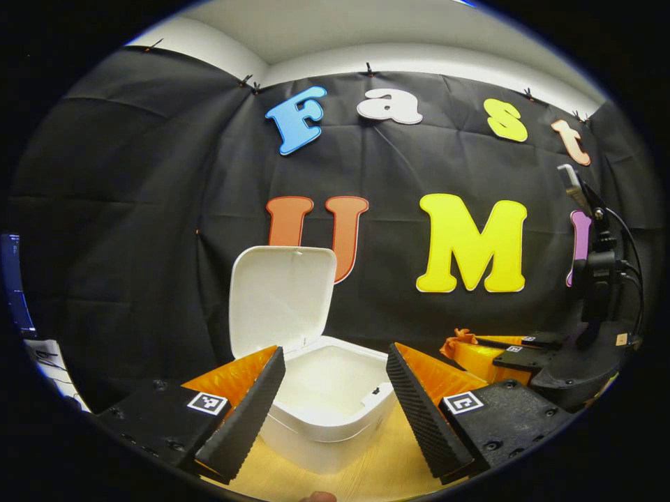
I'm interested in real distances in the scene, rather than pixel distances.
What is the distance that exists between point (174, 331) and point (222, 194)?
0.534 m

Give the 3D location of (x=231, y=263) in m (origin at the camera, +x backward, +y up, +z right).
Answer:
(-0.628, -0.043, -0.316)

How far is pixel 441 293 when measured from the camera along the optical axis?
532 mm

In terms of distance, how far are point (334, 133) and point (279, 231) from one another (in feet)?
1.296

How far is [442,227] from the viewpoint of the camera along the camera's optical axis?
1.756 ft

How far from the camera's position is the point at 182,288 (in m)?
0.588

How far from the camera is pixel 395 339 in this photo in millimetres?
547

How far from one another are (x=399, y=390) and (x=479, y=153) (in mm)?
752

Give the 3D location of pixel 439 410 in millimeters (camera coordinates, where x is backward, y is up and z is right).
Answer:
(-60, -72, 41)

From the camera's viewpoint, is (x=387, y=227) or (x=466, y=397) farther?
(x=387, y=227)

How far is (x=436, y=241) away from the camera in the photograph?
53.7 cm

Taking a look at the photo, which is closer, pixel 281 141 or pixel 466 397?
pixel 466 397

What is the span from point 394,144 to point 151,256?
0.824m

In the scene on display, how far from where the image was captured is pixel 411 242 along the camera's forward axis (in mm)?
556

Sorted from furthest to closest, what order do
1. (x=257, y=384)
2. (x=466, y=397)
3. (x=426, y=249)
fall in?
1. (x=426, y=249)
2. (x=257, y=384)
3. (x=466, y=397)

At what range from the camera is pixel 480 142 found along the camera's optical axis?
21.23 inches

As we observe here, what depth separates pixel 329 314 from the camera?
22.72 inches

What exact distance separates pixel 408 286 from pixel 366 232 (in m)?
0.194

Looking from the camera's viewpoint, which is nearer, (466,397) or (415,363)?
(466,397)

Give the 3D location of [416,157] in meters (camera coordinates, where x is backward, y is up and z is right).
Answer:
(-0.570, 0.313, 0.235)

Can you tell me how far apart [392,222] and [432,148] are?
29.9 centimetres

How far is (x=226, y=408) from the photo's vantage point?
6.0 cm

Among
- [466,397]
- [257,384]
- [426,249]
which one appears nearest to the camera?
[466,397]
